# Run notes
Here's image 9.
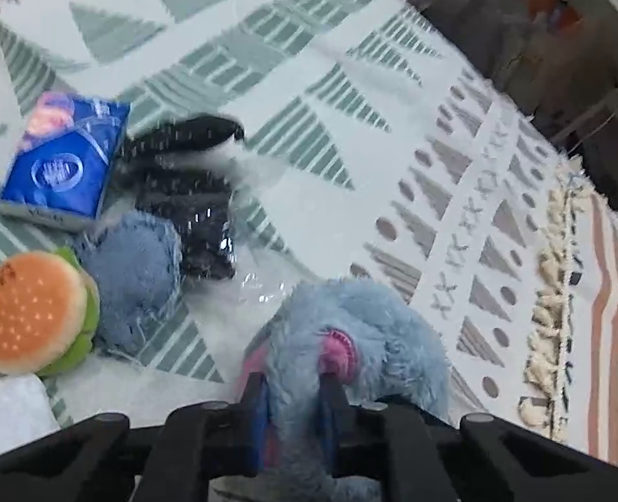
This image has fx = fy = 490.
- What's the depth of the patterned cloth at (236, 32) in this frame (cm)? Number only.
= 35.4
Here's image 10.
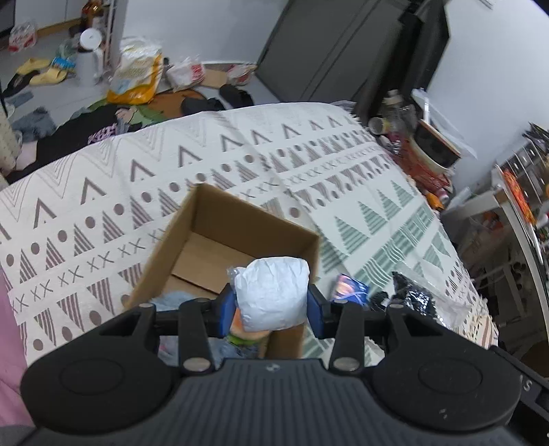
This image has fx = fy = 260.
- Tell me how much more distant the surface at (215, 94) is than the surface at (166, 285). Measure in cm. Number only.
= 92.2
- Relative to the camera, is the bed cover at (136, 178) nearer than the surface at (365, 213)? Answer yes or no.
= Yes.
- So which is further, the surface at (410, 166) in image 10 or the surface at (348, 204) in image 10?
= surface at (410, 166) in image 10
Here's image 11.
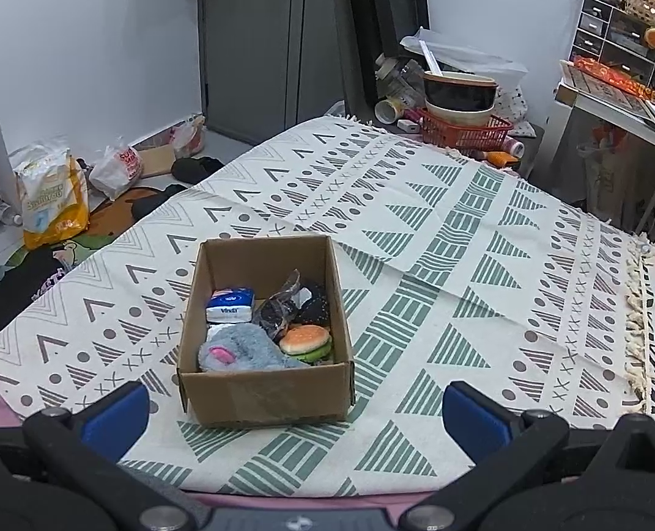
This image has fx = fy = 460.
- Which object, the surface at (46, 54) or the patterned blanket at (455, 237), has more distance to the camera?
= surface at (46, 54)
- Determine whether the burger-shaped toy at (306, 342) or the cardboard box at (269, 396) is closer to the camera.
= cardboard box
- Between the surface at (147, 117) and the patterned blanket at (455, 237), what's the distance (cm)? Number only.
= 141.8
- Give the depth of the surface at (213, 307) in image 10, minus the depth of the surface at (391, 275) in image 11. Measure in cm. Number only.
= -51.0
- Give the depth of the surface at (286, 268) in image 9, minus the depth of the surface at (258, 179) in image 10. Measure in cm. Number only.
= -15.6
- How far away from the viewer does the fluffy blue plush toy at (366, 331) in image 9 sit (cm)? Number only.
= 14.9
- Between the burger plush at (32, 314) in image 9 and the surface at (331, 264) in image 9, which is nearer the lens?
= burger plush at (32, 314) in image 9
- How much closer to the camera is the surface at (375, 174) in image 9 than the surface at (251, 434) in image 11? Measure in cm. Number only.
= 7.7
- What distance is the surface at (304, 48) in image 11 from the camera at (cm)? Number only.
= 148.3
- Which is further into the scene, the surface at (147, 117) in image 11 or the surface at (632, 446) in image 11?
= surface at (147, 117) in image 11
